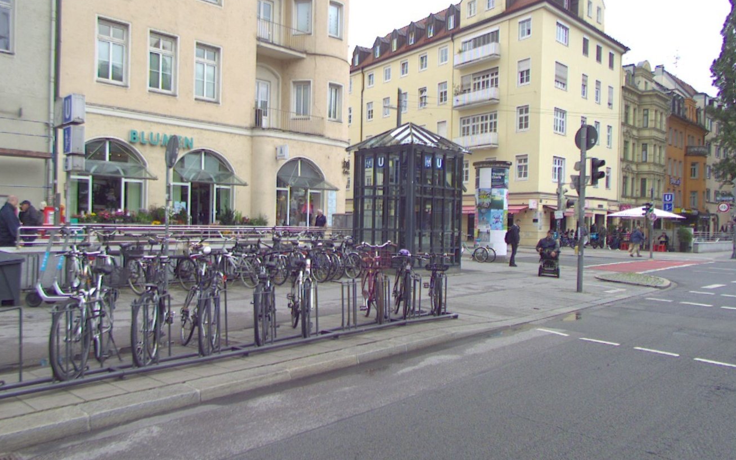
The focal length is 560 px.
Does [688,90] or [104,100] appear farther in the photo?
[688,90]

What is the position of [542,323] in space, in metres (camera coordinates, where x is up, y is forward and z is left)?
(-1.41, 9.16, -2.70)

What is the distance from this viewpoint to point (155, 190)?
20.4 metres

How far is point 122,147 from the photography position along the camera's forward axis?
20.0 meters

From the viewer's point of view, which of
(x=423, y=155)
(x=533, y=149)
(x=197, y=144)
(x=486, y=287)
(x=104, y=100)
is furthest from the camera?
(x=533, y=149)

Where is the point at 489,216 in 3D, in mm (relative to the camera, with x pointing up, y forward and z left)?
(565, 24045, -4964)

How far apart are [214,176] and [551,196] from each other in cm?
2969

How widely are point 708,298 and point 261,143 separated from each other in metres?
16.6

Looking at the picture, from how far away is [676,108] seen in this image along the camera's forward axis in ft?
213

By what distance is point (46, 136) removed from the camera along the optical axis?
17.1m

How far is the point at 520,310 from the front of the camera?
10.2m

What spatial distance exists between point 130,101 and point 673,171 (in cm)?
6310

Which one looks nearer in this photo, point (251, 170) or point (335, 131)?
point (251, 170)

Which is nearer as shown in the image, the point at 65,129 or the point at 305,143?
the point at 65,129

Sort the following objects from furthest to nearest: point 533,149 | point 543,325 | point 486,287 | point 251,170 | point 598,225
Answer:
1. point 598,225
2. point 533,149
3. point 251,170
4. point 486,287
5. point 543,325

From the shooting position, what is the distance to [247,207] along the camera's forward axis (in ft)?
77.5

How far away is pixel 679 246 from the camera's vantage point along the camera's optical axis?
41114mm

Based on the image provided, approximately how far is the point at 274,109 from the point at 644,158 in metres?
45.0

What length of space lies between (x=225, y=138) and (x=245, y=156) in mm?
1210

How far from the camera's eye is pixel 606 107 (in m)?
52.0

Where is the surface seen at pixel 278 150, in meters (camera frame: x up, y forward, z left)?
(3.31, 23.88, 3.90)

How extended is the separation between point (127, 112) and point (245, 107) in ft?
17.5

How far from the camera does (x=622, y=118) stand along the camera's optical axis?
2149 inches
